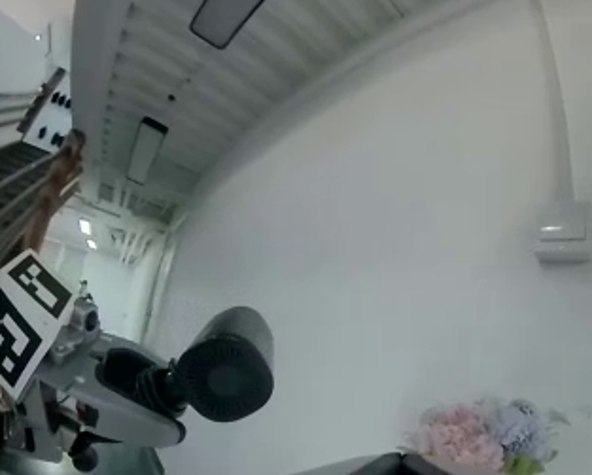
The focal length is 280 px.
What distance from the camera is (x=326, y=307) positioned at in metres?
0.732

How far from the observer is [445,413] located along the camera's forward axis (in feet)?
0.933

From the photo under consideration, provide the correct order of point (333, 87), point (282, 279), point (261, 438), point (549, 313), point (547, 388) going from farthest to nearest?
point (333, 87)
point (282, 279)
point (261, 438)
point (549, 313)
point (547, 388)

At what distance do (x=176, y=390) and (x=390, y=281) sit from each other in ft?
1.546

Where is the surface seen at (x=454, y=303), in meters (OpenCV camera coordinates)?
(0.271, 0.107, 0.434)

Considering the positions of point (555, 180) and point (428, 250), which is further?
point (428, 250)

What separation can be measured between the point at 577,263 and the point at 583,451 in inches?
11.05

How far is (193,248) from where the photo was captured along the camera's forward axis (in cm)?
241.0

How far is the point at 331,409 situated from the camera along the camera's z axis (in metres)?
0.575

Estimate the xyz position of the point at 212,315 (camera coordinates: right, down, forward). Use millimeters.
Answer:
(-431, 369, 1475)

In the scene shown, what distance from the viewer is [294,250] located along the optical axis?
0.994 metres

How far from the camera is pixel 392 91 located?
3.074 ft

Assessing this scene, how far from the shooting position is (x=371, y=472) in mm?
74

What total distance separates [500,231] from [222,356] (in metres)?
0.470

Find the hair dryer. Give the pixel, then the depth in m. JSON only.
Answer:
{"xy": [227, 368], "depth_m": 0.206}

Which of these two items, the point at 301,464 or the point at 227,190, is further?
the point at 227,190

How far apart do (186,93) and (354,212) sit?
6.955ft

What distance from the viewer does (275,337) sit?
2.905ft
